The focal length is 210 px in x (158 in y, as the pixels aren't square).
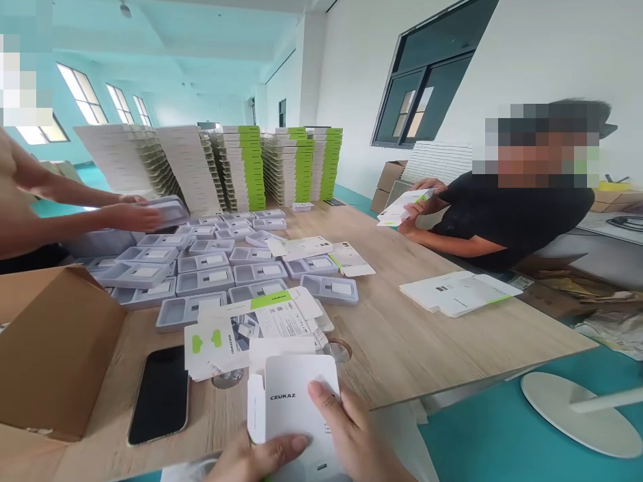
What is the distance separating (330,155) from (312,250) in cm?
76.8

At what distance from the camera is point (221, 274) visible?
535mm

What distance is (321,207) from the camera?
45.62 inches

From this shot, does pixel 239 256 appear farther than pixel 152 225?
Yes

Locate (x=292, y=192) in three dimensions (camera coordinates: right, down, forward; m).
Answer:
(-0.154, -0.330, 1.067)

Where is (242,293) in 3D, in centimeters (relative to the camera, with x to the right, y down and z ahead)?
(-19.1, 16.8, 48.6)

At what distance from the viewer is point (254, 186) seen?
36.95 inches

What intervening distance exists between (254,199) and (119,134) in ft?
1.850

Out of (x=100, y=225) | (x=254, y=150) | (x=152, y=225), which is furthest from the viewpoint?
(x=254, y=150)

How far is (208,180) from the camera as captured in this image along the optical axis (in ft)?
2.776

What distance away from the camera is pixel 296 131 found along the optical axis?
970 mm

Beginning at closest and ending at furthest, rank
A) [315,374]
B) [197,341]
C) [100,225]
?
[315,374] → [197,341] → [100,225]

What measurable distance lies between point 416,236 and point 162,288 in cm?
83.4

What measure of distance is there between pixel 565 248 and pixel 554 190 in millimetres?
1326

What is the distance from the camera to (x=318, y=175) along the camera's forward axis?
3.736 feet

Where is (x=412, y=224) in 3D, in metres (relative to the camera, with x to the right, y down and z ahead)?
(0.311, -0.076, 0.816)

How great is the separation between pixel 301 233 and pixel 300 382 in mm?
644

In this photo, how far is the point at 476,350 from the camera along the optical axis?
0.471 m

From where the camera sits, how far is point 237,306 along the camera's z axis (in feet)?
1.346

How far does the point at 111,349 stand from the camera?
33.5cm

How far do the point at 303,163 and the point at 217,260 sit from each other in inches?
28.84

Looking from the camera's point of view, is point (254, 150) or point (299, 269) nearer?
point (299, 269)

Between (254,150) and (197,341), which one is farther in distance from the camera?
(254,150)
